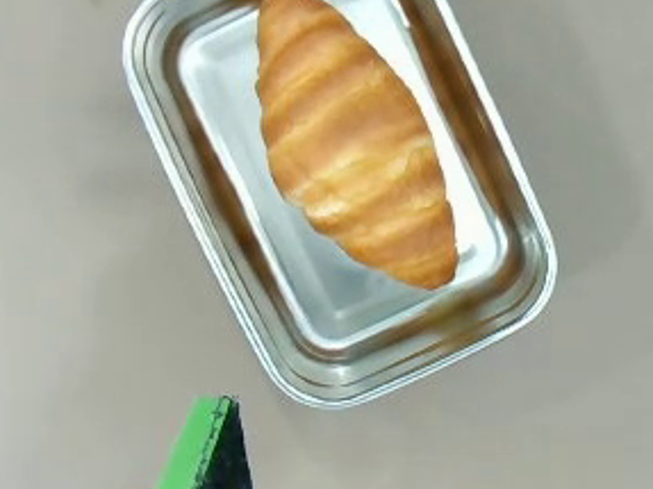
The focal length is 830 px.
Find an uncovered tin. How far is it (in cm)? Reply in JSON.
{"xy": [226, 80], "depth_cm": 36.3}
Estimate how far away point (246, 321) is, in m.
0.361
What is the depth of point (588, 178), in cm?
38.4
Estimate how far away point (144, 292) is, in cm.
36.8
